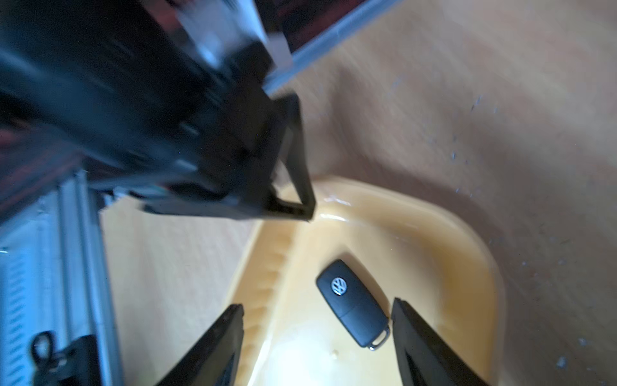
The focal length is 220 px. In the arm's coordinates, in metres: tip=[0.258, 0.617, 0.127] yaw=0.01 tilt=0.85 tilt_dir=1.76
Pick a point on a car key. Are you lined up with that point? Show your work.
Car key: pixel (353, 302)
Spot straight below the gripper: (335, 299)
Gap right in the picture ~ 0.015 m
Gap up in the picture ~ -0.002 m
Picture right, in the arm's axes = (cos(yaw), sin(yaw)) = (cos(0.01), sin(0.01)) = (1.000, 0.010)
Picture up, in the arm's axes = (-sin(yaw), cos(yaw)) = (-0.010, 1.000)
Move = gap right * picture right + gap up * picture up = 0.015 * (1.000, 0.010) + (-0.002) * (-0.010, 1.000) = (0.015, -0.002) m
New position = tip + move = (0.258, 0.617) + (0.015, -0.002) = (0.273, 0.615) m
Distance to move = sqrt(0.015**2 + (-0.002)**2) = 0.015 m
Lined up (within 0.02 m)? 0.015 < 0.02, so yes
